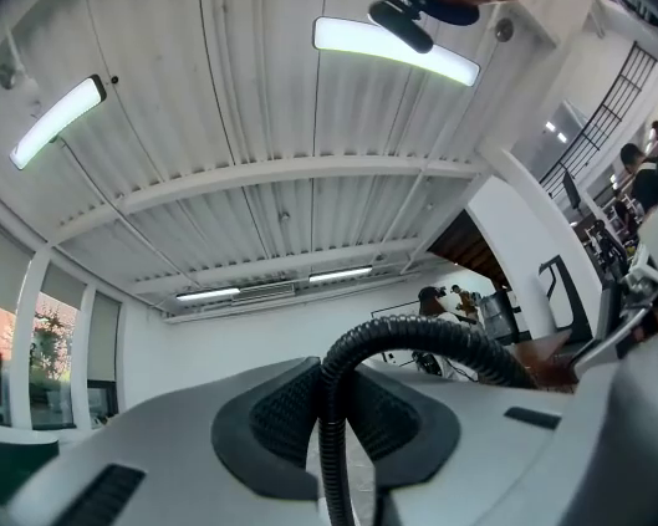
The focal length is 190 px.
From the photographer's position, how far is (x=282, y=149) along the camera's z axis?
1486 mm

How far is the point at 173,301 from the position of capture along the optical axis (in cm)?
333.4

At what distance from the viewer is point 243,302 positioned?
3615mm

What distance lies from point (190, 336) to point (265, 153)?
4142 mm

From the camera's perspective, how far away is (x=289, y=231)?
8.278ft

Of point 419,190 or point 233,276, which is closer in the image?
point 419,190

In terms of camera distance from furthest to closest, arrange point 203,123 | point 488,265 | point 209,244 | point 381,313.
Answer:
point 488,265, point 381,313, point 209,244, point 203,123

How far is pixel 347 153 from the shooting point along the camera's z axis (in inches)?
65.65

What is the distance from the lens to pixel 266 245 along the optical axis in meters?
2.655

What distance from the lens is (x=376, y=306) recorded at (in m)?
4.345

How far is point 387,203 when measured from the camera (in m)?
2.454

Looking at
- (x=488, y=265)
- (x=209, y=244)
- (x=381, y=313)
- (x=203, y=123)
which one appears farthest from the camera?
(x=488, y=265)

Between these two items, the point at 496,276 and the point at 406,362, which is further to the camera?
the point at 496,276

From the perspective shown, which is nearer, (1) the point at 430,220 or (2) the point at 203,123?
(2) the point at 203,123

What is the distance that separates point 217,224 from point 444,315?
255.7 centimetres

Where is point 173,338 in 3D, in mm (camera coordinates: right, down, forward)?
(-3539, 1708, 3351)

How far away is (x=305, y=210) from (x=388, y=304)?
3229 mm

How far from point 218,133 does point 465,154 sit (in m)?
2.685

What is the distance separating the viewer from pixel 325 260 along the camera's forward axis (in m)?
3.081

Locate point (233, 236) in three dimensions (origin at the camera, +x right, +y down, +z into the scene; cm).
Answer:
(-125.6, -35.0, 230.1)

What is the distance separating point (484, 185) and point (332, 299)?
368.0cm

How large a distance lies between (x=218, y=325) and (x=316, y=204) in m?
3.465

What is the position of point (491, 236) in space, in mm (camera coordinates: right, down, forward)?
(2259, -379, 2128)
